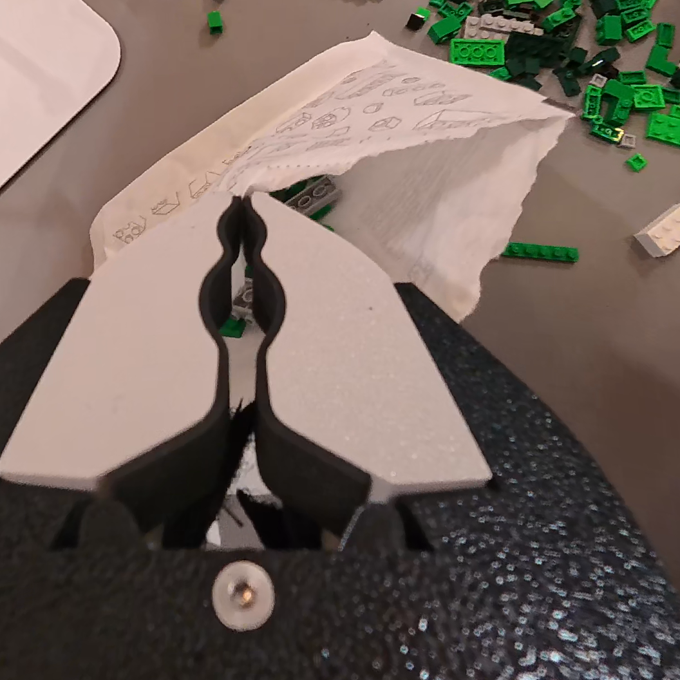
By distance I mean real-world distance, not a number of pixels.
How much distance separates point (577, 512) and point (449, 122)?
107 millimetres

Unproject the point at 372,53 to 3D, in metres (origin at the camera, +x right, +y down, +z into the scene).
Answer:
(0.018, -0.165, 0.280)

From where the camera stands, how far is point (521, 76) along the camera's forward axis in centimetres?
32.1

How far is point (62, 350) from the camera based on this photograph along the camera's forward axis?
2.97 inches

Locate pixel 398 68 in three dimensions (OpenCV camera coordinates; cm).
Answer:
(2.1, -10.1, 18.3)

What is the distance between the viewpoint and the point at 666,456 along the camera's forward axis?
0.340 meters

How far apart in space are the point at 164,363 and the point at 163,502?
0.019m

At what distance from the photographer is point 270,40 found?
0.959ft

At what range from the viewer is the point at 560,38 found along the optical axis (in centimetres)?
32.4

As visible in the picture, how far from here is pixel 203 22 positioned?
283 millimetres

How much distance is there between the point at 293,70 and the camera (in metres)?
0.288

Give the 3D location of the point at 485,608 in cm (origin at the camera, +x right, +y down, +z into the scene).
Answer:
(1.2, 2.4, 5.9)

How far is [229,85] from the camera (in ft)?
0.945

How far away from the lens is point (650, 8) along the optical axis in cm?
33.5
